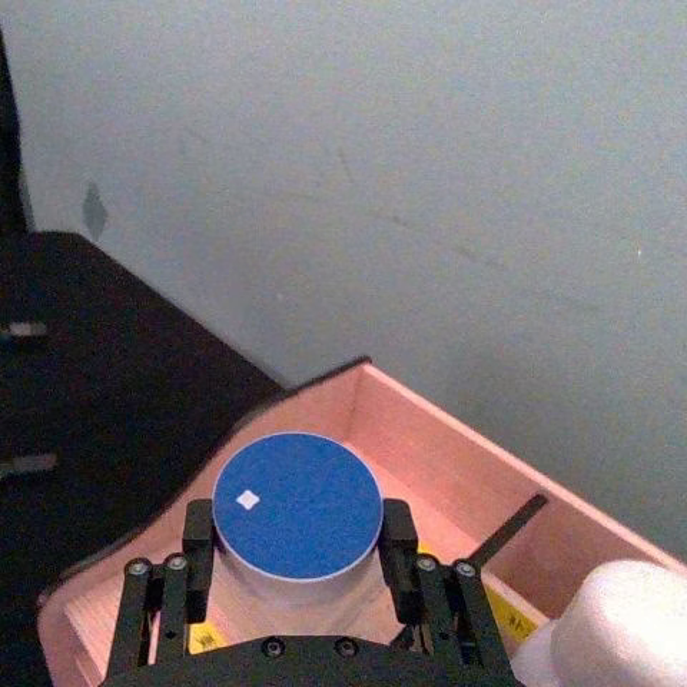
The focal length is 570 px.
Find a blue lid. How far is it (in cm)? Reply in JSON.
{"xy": [298, 507], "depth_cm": 15.2}
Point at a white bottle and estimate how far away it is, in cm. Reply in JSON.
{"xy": [639, 626], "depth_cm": 12.4}
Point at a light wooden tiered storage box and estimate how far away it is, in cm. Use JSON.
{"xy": [461, 483], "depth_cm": 27.1}
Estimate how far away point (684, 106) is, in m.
0.24
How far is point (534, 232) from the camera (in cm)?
30.2
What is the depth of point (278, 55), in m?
0.40
